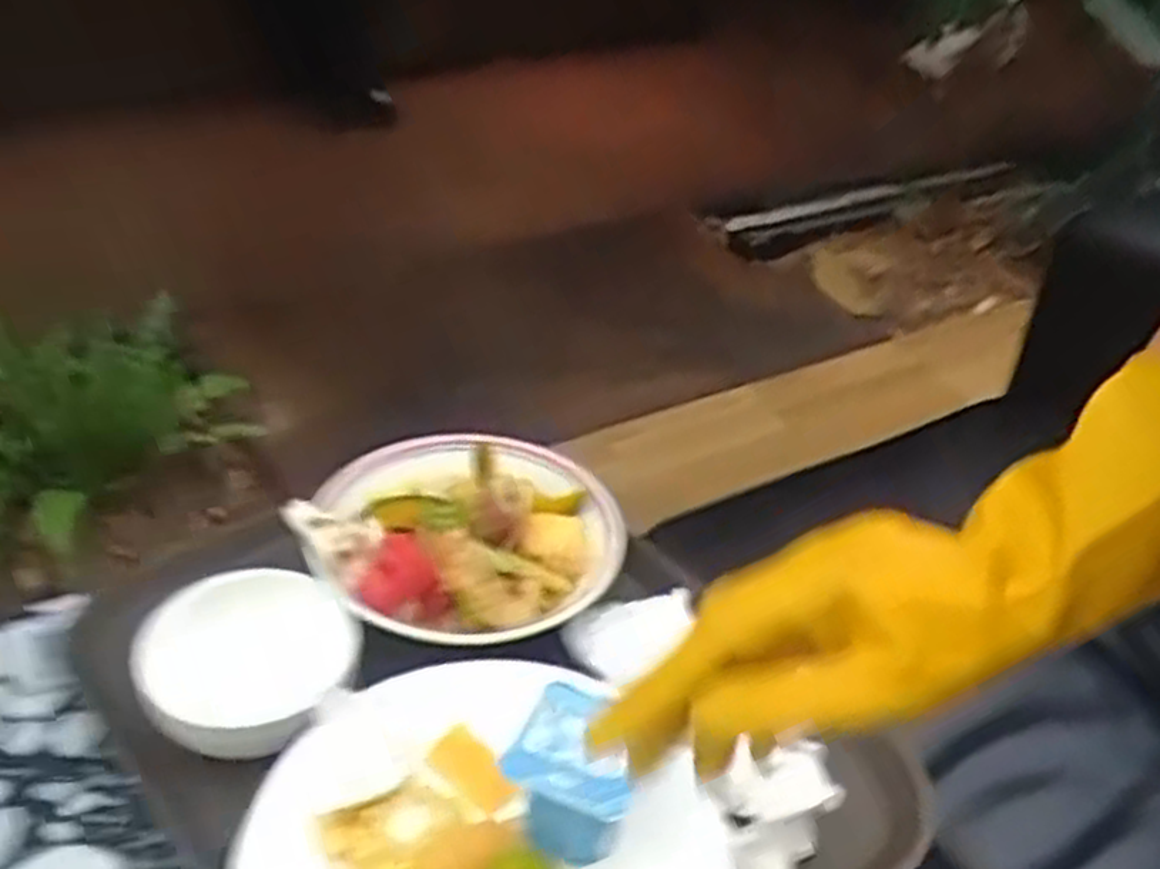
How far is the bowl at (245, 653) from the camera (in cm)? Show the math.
Edge pixels: (128, 658), (360, 658)
Actual span ≈ 13.5 cm
Span in the image = 360 - 128 = 232 px
Focal length ≈ 1070 px
Depth = focal length · actual span / span in the image = 1070 · 13.5 / 232 = 62.3 cm
